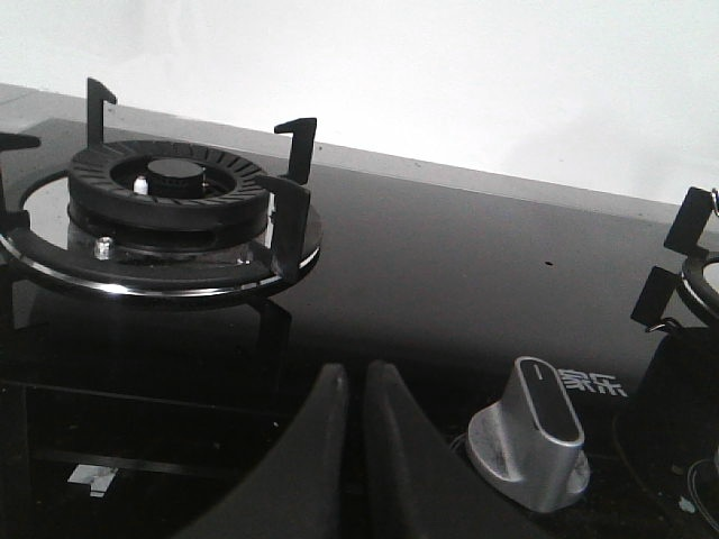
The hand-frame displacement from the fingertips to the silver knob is 5.6 centimetres to the right, 4.4 centimetres down and 4.6 centimetres forward.
